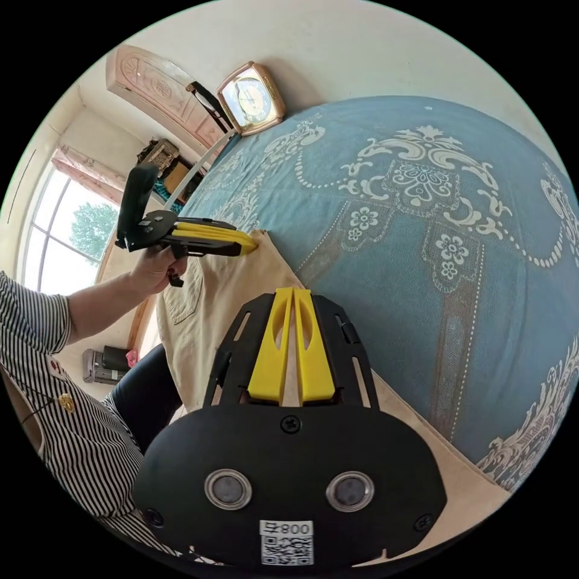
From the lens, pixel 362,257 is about 17.3 cm away.
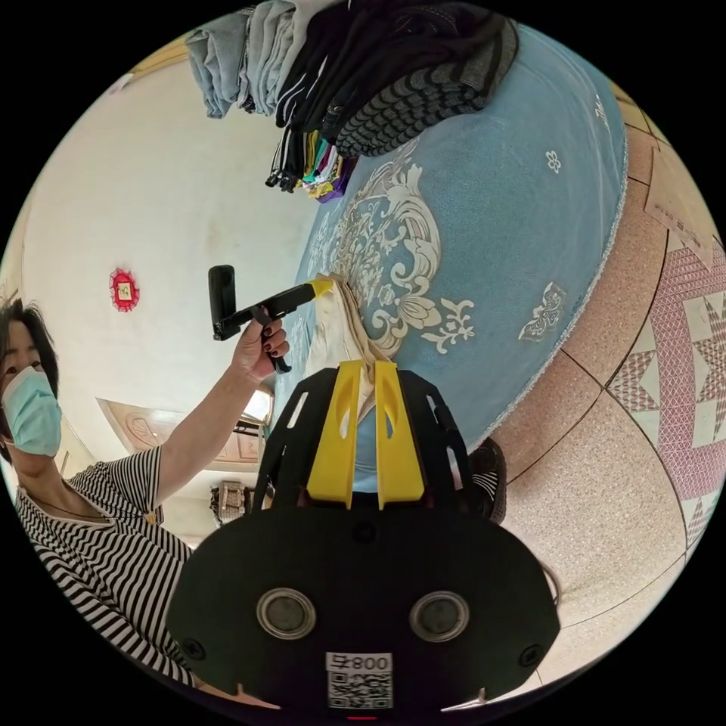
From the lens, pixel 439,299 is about 18.5 cm away.
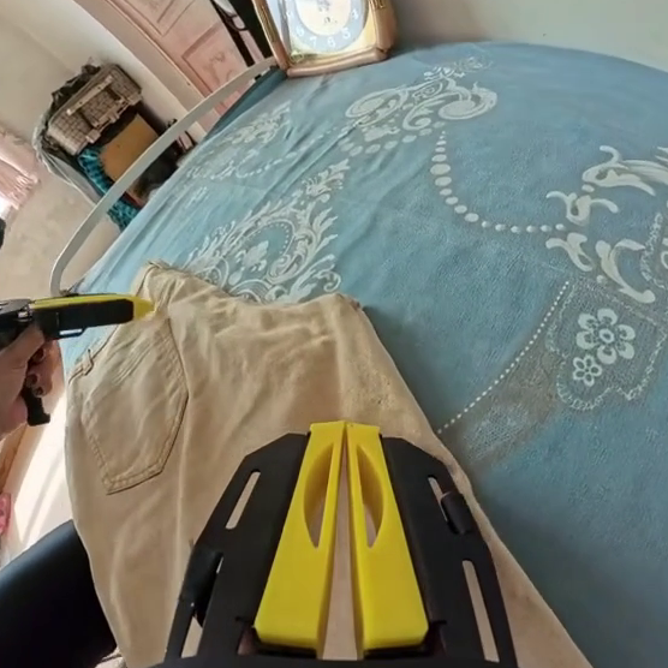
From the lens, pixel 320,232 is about 32.7 cm away.
